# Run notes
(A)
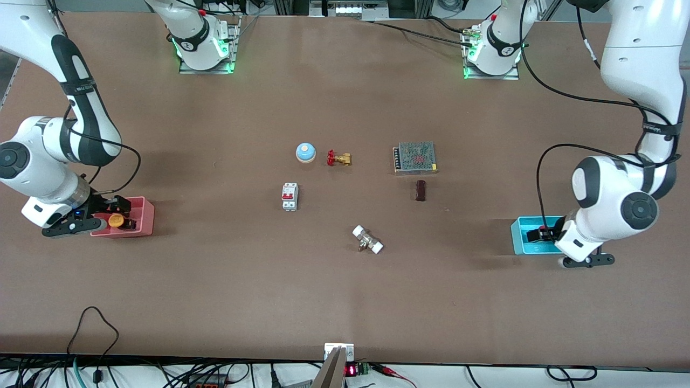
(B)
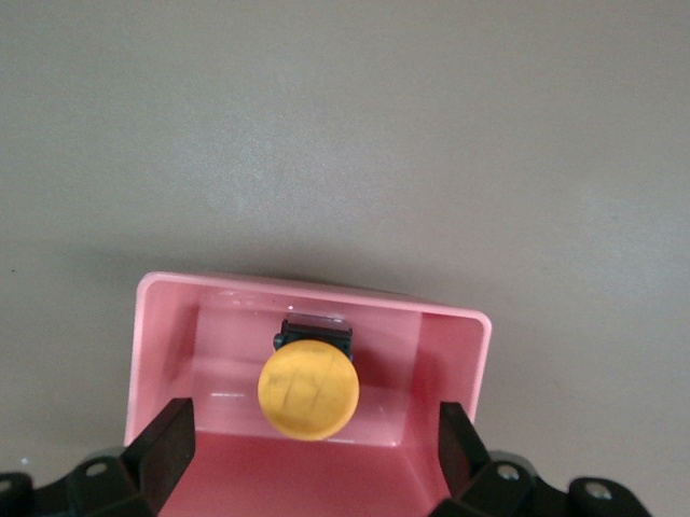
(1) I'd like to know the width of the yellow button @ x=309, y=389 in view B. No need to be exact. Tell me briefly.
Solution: Maybe 39 millimeters.
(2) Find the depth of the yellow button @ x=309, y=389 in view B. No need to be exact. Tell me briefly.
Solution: Looks like 158 millimeters.
